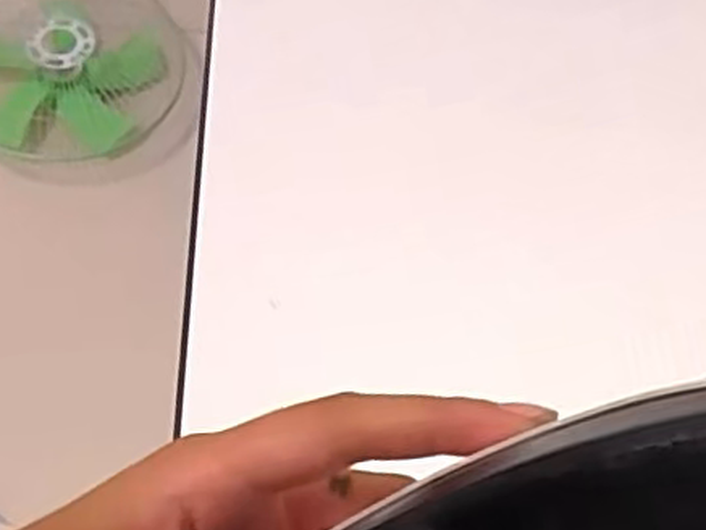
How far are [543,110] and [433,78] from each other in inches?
3.83

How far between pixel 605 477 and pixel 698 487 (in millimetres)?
14

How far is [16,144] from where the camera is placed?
1162mm

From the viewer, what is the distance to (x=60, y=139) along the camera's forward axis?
117.7 cm

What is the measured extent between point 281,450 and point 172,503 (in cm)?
2.7

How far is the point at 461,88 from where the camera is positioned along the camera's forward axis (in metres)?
0.806

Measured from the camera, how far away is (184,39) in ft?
4.580

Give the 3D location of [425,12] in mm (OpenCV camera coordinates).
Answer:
(55, -198, 761)

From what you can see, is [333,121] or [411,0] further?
[333,121]

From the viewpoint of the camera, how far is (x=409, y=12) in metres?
0.761

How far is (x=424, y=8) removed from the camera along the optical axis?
758mm

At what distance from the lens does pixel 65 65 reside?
1246 millimetres

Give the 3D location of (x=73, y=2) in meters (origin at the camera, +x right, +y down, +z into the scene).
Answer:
(-0.398, -0.369, 1.319)

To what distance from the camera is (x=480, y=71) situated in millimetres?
794

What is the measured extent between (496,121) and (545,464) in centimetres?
68.9

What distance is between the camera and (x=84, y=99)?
124.6 cm

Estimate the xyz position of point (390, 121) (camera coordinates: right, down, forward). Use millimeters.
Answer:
(30, -124, 834)

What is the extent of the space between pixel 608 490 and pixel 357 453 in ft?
0.207
